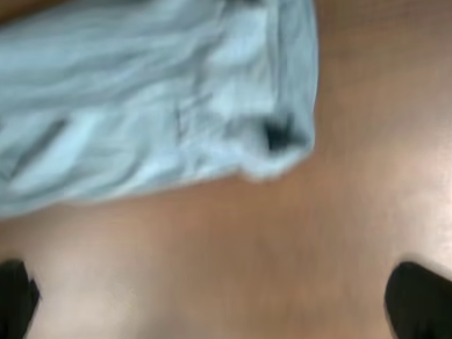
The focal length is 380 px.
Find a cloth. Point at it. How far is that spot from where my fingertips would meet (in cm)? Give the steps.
Where the fingertips would meet: pixel (208, 310), depth ≈ 9.5 cm
Cloth: pixel (134, 93), depth ≈ 28.7 cm
Ahead = object depth - fingertip depth = 28.7 - 9.5 = 19.2 cm
Right of the fingertips ≈ -5.7 cm
Down from the fingertips ≈ -9.4 cm
Distance = √(ahead² + right² + down²) = √(19.2² + (-5.7)² + (-9.4)²) = 22.1 cm
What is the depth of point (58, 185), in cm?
33.5
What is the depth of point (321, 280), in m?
0.312
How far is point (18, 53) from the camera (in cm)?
29.7
